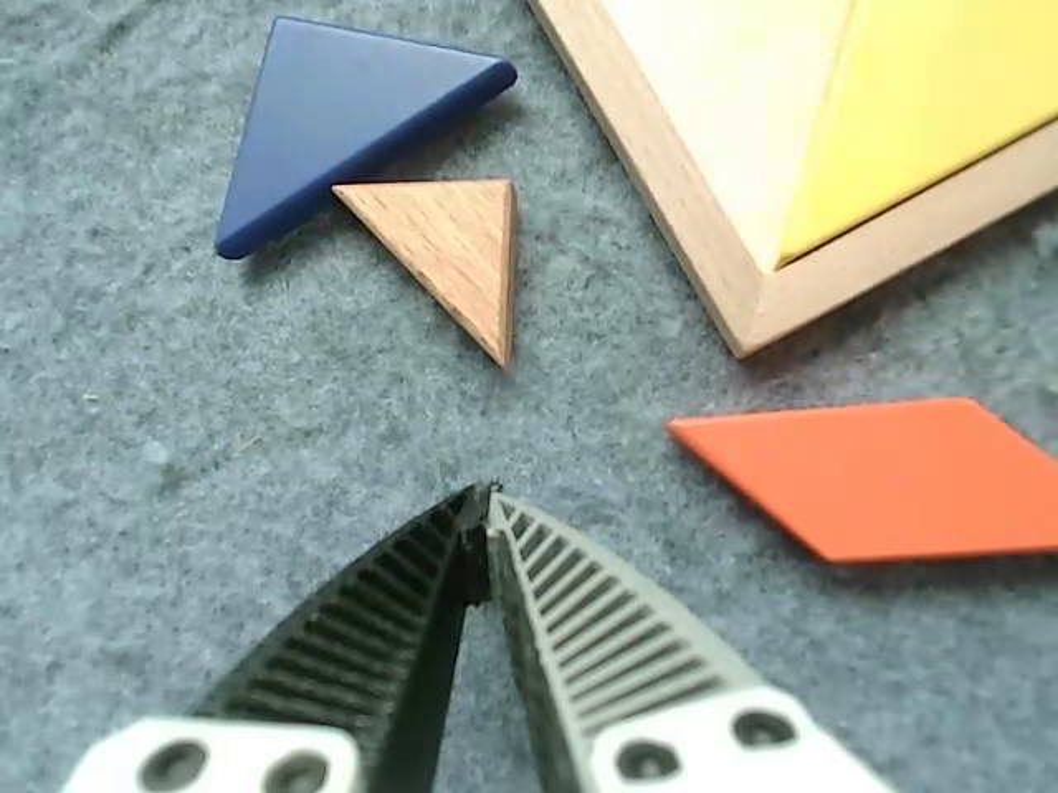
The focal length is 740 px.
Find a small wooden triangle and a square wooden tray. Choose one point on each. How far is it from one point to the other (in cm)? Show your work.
Small wooden triangle: pixel (450, 251), depth: about 13.3 cm
Square wooden tray: pixel (681, 202), depth: about 13.0 cm
Gap across the image: about 4.1 cm
Depth gap = 13.3 - 13.0 = 0.3 cm
Distance = sqrt(gap across the image^2 + depth gap^2) = sqrt(4.1^2 + 0.3^2) = 4.1 cm
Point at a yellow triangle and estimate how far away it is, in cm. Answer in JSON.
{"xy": [910, 99], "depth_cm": 12.5}
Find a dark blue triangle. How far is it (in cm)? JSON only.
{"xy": [339, 113], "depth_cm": 13.8}
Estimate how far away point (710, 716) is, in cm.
7.6
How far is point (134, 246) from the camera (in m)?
0.15
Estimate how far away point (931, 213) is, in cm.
12.3
